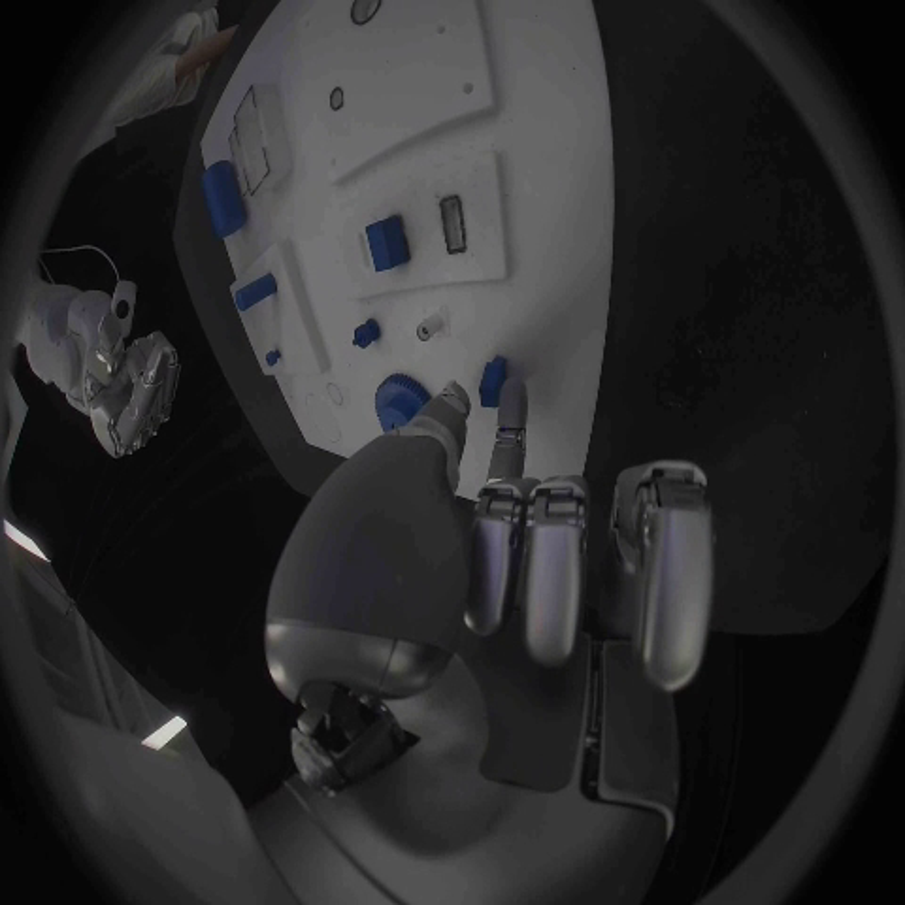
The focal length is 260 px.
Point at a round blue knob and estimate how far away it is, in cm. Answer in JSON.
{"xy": [396, 400], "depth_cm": 19.6}
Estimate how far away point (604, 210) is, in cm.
8.3
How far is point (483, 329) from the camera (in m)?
0.145
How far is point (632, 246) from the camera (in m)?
0.087
